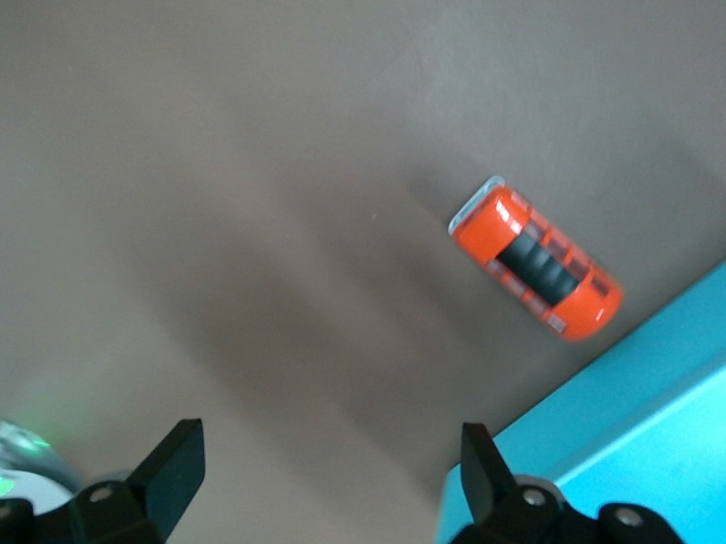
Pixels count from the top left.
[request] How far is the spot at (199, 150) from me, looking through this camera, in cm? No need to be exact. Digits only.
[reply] 36
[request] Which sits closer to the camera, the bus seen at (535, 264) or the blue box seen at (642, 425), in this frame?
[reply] blue box
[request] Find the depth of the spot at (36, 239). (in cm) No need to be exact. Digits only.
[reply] 41
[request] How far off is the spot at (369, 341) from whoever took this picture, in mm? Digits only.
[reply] 374
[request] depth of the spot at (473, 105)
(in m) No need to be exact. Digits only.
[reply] 0.31
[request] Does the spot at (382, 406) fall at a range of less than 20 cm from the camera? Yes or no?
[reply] no
